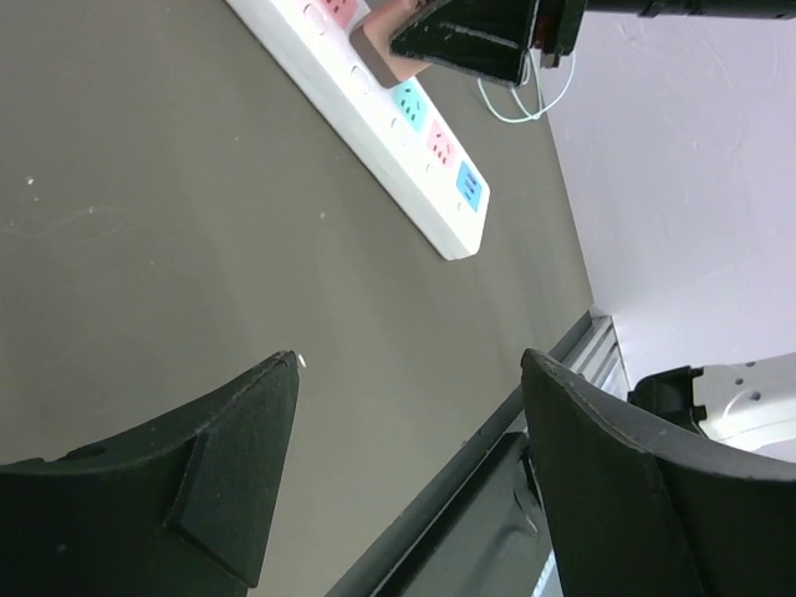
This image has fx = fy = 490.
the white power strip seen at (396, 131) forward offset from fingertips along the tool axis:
8.4 in
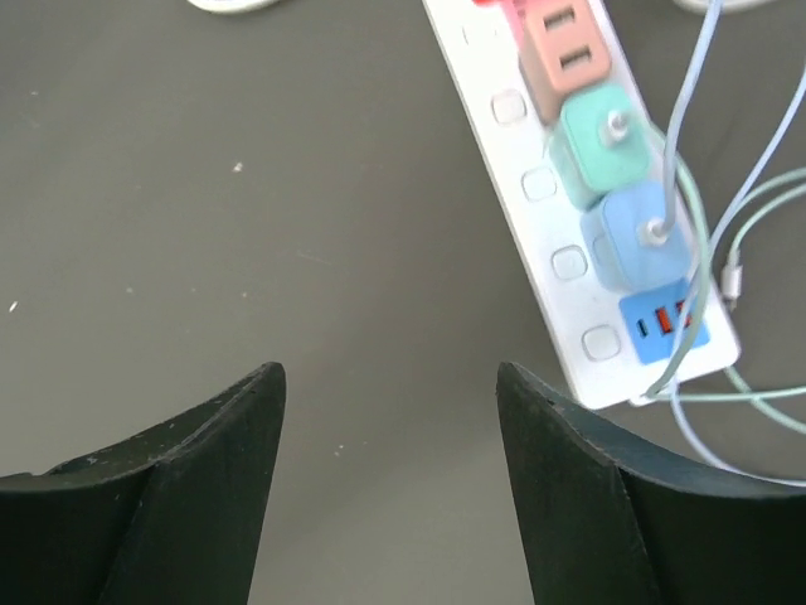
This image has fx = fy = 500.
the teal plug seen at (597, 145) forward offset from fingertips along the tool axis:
3.9 in
